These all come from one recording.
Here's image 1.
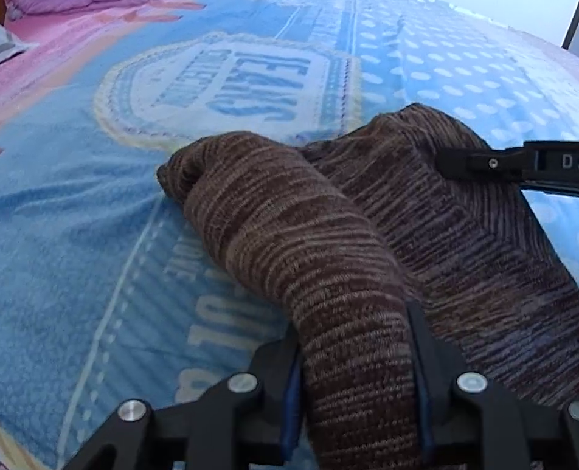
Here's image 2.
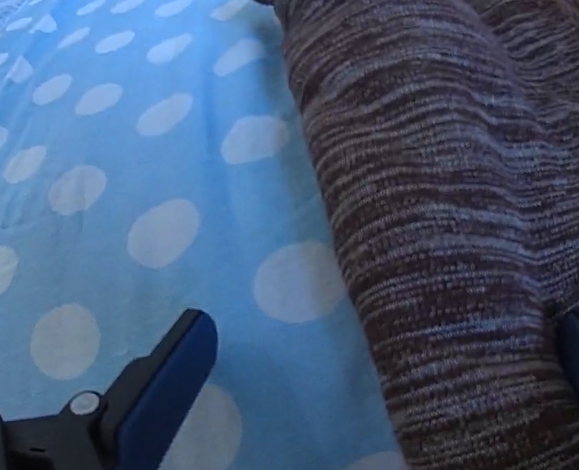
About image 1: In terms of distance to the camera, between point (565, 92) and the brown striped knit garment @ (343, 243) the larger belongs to point (565, 92).
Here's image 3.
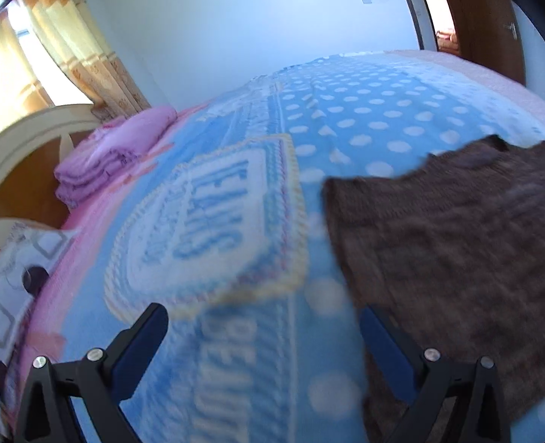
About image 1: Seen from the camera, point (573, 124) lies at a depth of forty-four centimetres.
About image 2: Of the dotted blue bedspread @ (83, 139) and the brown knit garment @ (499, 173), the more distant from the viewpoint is the dotted blue bedspread.
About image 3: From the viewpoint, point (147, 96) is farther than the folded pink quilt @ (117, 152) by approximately eighty-three centimetres.
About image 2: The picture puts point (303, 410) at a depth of eleven centimetres.
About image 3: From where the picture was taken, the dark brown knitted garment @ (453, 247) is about fourteen centimetres away.
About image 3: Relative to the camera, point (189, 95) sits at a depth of one hundred eighty centimetres.
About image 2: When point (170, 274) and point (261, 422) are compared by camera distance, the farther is point (170, 274).
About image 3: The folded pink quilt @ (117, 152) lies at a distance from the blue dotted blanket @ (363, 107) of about seventy-four centimetres.
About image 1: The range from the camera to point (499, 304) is fifteen centimetres.
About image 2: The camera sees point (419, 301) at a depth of ten centimetres.
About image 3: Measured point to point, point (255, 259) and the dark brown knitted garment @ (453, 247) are seventeen centimetres apart.
